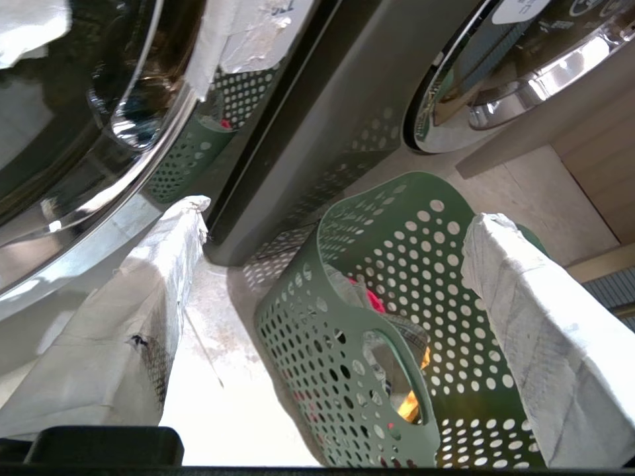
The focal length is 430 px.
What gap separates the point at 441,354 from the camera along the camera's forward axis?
0.699m

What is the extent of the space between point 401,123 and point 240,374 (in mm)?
451

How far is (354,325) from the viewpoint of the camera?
443 mm

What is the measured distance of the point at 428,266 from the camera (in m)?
0.669

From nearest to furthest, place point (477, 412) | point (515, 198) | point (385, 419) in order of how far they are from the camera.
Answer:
point (385, 419)
point (477, 412)
point (515, 198)

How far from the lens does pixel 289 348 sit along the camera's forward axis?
1.927ft

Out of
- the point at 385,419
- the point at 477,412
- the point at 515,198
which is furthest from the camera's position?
the point at 515,198

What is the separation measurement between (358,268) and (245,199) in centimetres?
30.8

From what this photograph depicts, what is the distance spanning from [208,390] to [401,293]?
0.346m

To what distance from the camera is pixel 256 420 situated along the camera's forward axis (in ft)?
2.155

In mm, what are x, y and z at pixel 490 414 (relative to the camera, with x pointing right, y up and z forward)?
(242, -248, 609)

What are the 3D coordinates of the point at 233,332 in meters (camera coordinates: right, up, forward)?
(-0.140, -0.157, 0.700)

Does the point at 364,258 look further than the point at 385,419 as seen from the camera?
Yes

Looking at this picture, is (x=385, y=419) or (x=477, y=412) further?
(x=477, y=412)

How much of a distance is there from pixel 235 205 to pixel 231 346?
10.48 inches

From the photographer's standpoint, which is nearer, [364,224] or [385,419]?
[385,419]

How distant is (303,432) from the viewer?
0.682 m

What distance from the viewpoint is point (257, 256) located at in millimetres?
747

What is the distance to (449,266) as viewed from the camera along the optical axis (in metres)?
0.641

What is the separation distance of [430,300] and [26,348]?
56.1 cm

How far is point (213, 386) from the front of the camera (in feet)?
2.136

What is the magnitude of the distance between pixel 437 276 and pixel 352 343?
261 millimetres

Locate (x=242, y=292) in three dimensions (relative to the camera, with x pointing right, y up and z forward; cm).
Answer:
(-13.2, -9.5, 73.9)
